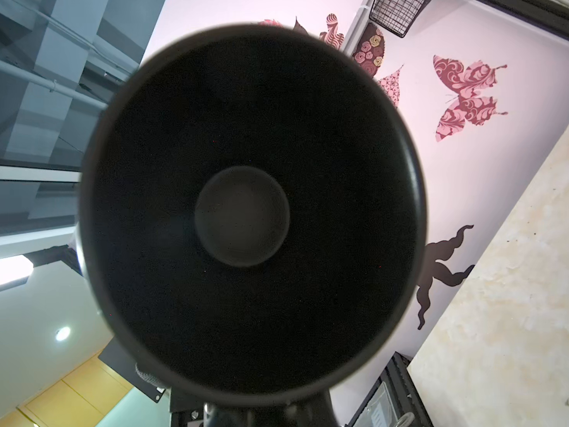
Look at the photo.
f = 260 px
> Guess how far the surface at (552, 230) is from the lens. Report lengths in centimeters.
It's 42.9 cm away.
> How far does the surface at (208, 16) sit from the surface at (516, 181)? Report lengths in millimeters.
About 815 mm apart.
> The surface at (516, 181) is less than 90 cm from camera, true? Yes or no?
Yes.
